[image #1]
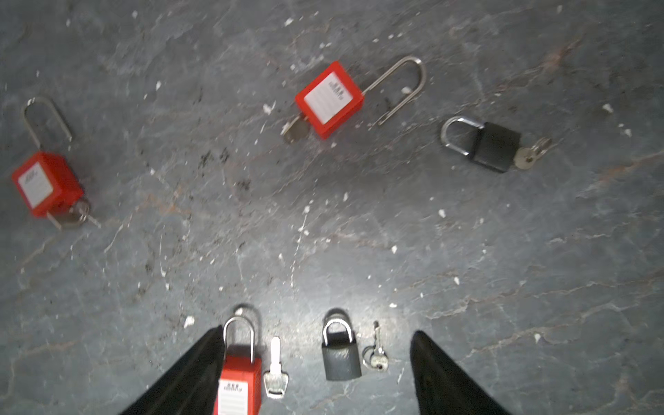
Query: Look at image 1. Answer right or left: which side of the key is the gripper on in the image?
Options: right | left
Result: left
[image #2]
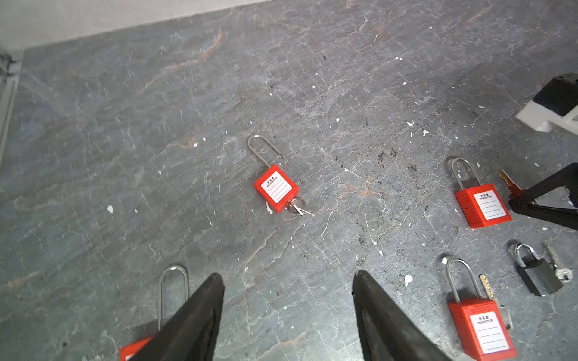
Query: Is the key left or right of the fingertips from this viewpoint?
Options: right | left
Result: right
